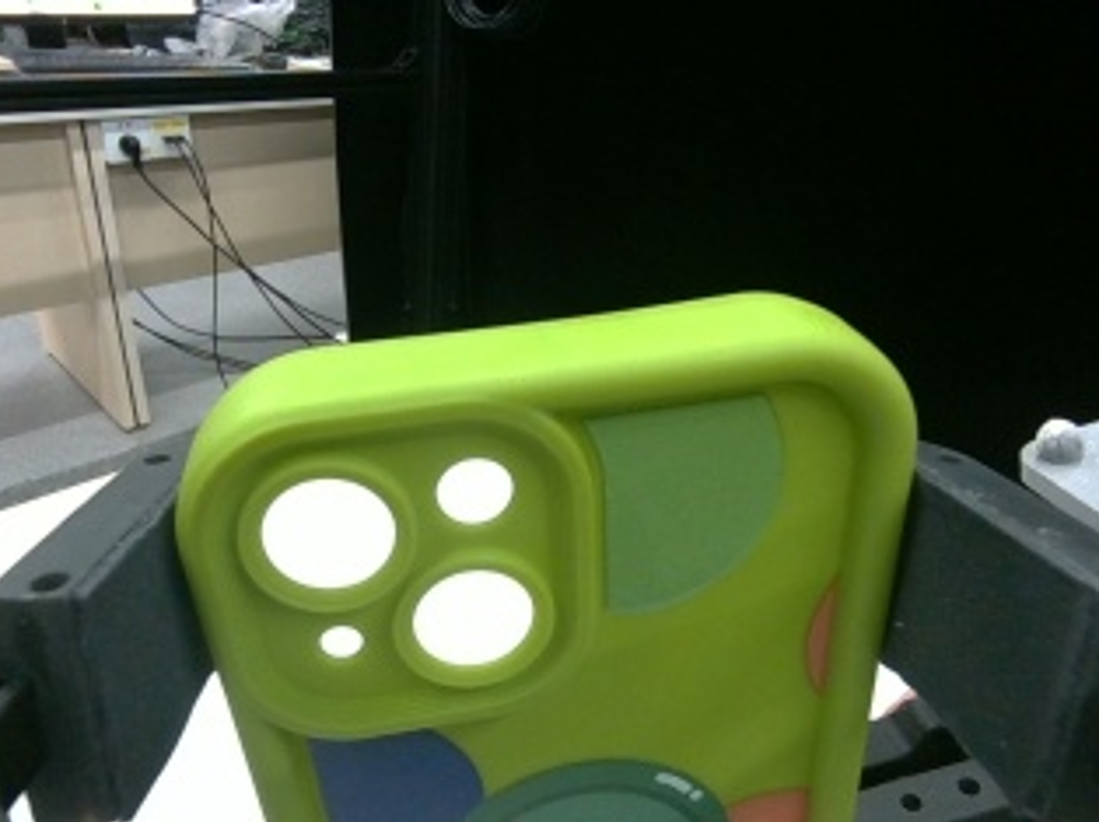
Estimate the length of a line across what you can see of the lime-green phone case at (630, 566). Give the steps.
Physical size ≈ 7.8 cm
Edges: (187, 566), (890, 566)
Size in pixels = 890 - 187 = 703 px
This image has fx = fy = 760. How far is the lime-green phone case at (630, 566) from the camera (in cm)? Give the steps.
Depth = focal length * physical size / size in pixels = 760 * 7.8 / 703 = 8.4 cm
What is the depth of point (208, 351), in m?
2.069
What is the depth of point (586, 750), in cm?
9.3
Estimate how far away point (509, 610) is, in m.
0.084
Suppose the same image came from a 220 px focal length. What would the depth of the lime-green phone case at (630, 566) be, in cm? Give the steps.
Depth = focal length * physical size / size in pixels = 220 * 7.8 / 703 = 2.4 cm
